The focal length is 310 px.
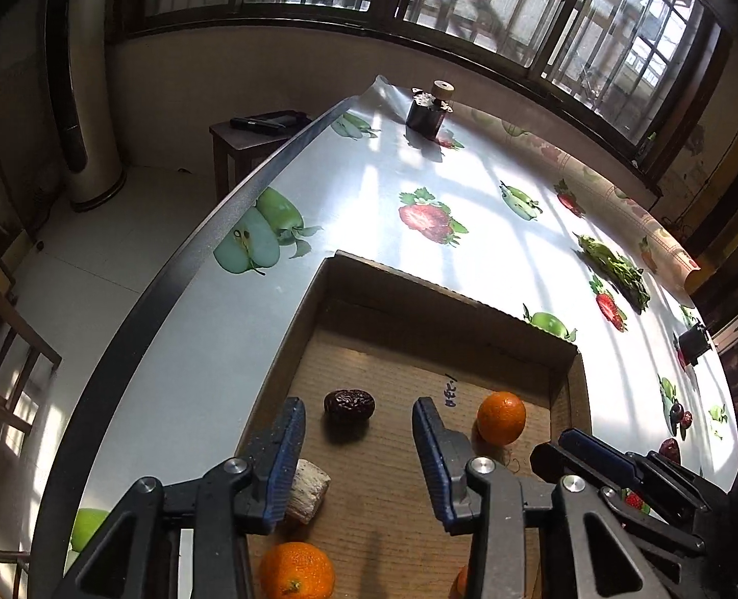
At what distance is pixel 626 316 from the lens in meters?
0.328

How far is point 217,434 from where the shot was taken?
14.1 centimetres

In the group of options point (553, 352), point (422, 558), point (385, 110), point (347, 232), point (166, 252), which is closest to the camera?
point (422, 558)

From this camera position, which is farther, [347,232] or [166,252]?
[166,252]

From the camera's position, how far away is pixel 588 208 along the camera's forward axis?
494 mm

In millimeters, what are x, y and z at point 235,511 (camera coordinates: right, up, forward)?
(-31, -49, 56)

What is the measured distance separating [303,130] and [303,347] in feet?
1.025

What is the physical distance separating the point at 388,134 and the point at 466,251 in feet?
0.804

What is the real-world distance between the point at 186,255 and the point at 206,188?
146.9 cm

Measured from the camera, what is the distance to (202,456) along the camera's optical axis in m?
0.132

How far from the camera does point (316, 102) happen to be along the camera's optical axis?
1062 mm

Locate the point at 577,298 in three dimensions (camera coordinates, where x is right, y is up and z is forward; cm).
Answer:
(24.2, 0.6, 30.7)

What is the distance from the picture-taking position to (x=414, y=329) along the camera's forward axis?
21.6 centimetres

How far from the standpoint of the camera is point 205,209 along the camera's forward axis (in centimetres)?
129.6

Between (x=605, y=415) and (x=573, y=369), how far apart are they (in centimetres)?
8.6

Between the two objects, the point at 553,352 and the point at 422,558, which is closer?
the point at 422,558

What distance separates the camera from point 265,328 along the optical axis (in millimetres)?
188
